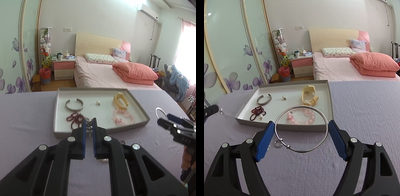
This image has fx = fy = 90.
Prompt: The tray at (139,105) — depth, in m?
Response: 0.37 meters.

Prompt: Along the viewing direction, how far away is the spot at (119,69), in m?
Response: 1.51 meters.

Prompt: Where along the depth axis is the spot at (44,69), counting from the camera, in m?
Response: 1.67 meters.

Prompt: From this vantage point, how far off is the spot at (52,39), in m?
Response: 1.56 meters.

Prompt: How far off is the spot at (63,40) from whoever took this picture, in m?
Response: 1.67 meters.

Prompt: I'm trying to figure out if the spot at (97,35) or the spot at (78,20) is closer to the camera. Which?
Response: The spot at (78,20).

